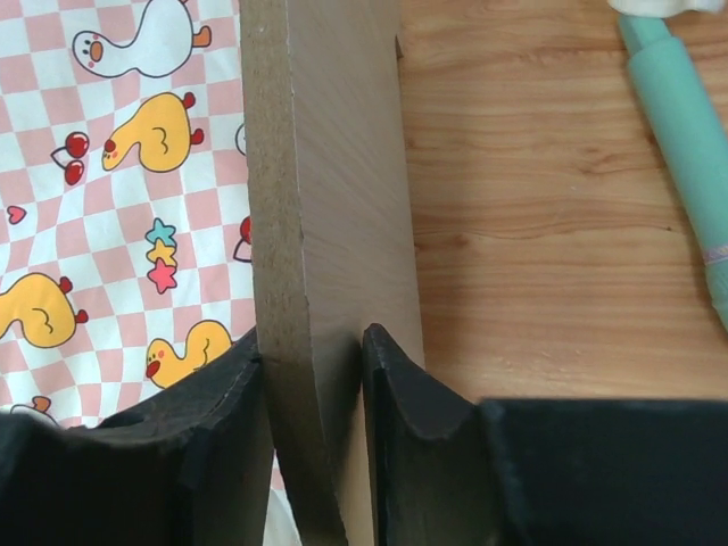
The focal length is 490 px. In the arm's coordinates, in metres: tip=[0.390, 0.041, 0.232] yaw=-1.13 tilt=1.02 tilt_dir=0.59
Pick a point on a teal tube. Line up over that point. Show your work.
Teal tube: at (712, 193)
Going straight down, the gripper lands at: (322, 328)
Error right in the picture ≈ 0.185 m
Error up in the picture ≈ 0.078 m
Picture right, in the arm's axes = (cos(yaw), sin(yaw)) = (cos(-1.13), sin(-1.13)) = (0.427, -0.904)
Picture up, in the arm's axes = (-sin(yaw), cos(yaw)) = (0.904, 0.427)
Move = error right × picture right + error up × picture up = 0.185 × (0.427, -0.904) + 0.078 × (0.904, 0.427) = (0.150, -0.134) m
New position = tip + move = (0.390, 0.041) + (0.150, -0.134) = (0.540, -0.093) m
Distance to move = √(0.150² + (-0.134)²) = 0.201 m
Lined up before the move (within 0.02 m)? 0.201 ≥ 0.02, so no
